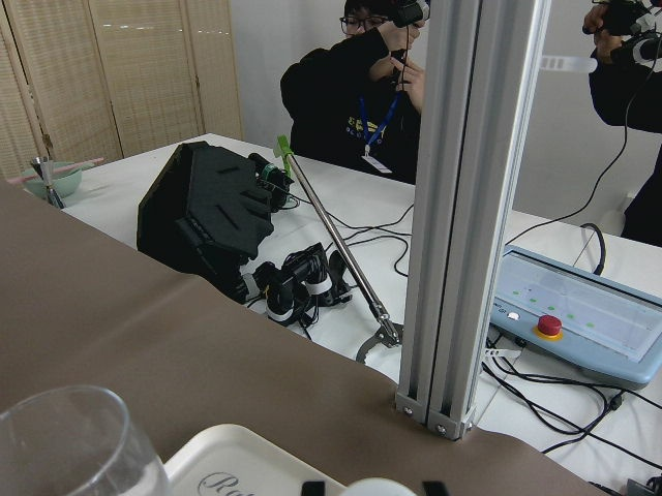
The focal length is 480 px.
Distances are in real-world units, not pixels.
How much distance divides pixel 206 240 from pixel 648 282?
73.7 cm

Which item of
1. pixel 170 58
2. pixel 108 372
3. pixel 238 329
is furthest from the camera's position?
pixel 170 58

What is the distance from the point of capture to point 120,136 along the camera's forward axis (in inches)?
77.86

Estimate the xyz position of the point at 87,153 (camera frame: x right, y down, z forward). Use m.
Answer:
(-0.917, -0.349, 1.791)

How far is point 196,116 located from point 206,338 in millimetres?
1903

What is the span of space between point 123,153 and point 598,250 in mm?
1814

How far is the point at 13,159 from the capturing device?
60.22 inches

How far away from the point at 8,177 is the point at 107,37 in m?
0.661

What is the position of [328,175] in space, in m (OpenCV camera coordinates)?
(-0.010, -0.190, 1.271)

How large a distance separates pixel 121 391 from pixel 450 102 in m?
0.410

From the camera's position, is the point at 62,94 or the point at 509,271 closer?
the point at 509,271

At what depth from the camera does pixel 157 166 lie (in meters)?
1.330

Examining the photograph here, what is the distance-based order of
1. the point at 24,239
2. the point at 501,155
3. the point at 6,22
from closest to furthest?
the point at 501,155, the point at 24,239, the point at 6,22

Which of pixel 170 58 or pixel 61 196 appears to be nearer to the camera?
pixel 61 196

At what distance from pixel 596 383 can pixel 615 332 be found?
8.7 centimetres

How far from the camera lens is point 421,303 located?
38.5 centimetres

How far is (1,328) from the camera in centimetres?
56.5

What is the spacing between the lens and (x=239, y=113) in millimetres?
2535

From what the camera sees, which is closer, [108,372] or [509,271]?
[108,372]

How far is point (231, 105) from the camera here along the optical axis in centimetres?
246.2

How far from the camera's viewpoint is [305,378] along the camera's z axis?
1.602 ft

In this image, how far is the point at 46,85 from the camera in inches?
61.27

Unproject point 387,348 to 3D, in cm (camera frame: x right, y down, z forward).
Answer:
(7.7, 14.2, 66.4)
